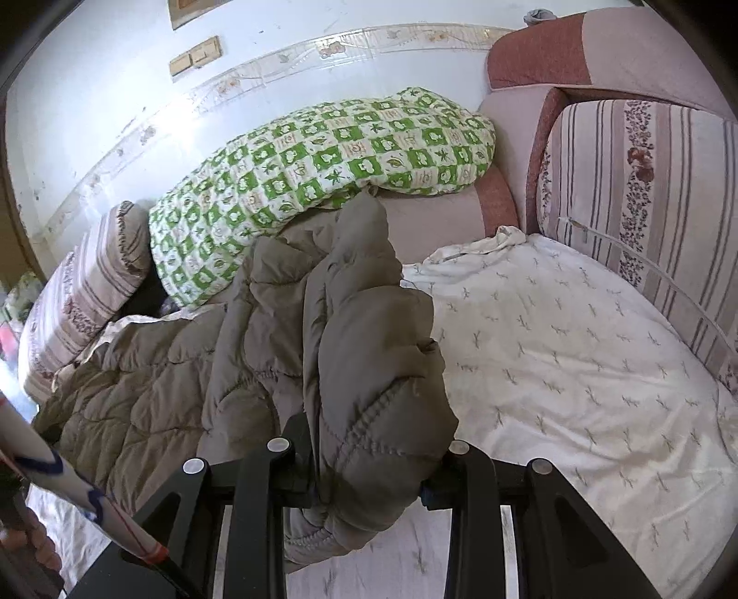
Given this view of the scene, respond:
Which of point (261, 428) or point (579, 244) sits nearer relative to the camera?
point (261, 428)

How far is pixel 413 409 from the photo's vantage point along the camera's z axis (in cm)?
7.0

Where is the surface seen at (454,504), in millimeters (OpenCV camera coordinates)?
(25, 52, 64)

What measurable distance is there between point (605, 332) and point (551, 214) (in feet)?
0.959

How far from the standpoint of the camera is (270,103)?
57.6 cm

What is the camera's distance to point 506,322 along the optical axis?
1.140 feet

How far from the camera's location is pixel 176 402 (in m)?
0.182

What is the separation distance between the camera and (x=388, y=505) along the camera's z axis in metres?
0.069

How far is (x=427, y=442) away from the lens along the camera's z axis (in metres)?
0.068

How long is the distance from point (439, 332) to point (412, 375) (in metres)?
0.303

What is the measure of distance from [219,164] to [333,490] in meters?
0.575

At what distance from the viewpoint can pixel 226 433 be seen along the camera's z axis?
155 millimetres

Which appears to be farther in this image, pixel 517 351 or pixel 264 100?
pixel 264 100

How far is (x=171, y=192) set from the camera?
1.652ft

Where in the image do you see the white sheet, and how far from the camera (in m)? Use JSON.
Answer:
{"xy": [577, 360], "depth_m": 0.268}

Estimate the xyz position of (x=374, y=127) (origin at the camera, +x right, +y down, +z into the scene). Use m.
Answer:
(0.017, -0.323, 0.403)

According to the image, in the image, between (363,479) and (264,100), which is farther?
(264,100)

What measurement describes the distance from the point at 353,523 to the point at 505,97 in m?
0.839

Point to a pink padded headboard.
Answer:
(577, 60)
